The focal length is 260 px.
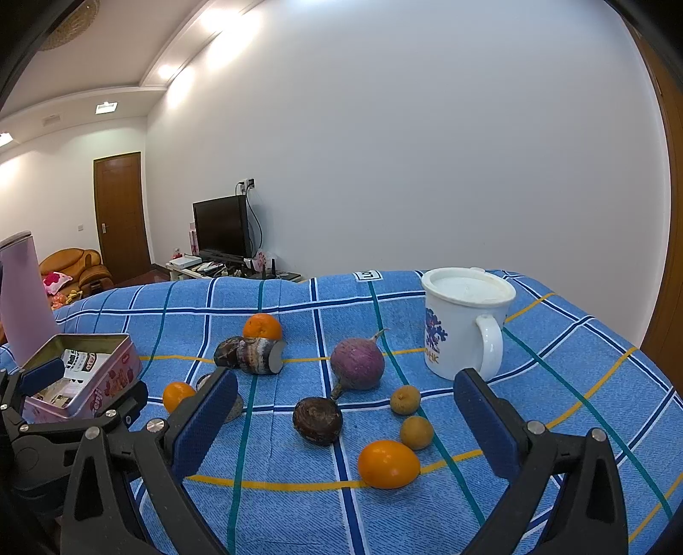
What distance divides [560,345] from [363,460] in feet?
0.82

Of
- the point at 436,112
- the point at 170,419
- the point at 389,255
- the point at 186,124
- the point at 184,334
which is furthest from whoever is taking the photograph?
the point at 186,124

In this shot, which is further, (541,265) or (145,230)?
(145,230)

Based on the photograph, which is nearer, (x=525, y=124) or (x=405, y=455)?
(x=405, y=455)

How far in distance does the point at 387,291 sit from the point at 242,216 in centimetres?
157.0

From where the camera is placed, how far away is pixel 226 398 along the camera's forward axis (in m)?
0.09

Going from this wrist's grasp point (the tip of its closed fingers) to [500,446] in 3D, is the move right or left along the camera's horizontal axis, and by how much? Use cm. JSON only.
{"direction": "right", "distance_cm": 4.8}

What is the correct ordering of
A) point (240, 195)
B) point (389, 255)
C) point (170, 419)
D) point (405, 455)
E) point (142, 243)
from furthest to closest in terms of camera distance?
point (142, 243) → point (240, 195) → point (389, 255) → point (405, 455) → point (170, 419)

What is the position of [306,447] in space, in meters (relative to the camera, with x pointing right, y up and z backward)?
(-0.031, -0.120, -0.180)

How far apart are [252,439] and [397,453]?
0.12 meters

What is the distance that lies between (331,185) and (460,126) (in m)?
0.74

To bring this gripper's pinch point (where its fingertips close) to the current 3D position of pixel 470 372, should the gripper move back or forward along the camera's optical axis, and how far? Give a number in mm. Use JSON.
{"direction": "back", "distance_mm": 33}

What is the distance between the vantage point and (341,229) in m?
1.39

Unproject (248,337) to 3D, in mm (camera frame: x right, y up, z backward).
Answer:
(-114, -50, -290)

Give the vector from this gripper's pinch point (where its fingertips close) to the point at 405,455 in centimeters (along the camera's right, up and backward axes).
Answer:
(3.8, -6.8, -1.5)

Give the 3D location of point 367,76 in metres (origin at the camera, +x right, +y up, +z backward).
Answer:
(0.115, 1.115, -0.995)

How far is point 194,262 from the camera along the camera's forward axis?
198.7 centimetres

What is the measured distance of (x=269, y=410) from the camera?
0.21 m

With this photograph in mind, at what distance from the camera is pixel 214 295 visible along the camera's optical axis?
344 mm

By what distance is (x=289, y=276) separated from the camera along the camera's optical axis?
1.64 metres

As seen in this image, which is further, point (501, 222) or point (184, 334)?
point (501, 222)

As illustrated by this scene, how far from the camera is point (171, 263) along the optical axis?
2012 mm

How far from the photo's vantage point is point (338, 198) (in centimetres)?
134.1

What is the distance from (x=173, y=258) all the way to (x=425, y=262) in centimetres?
226.9

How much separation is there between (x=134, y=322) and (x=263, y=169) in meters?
1.56

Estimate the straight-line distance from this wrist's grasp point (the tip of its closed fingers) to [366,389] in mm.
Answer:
130

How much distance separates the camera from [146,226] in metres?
3.27
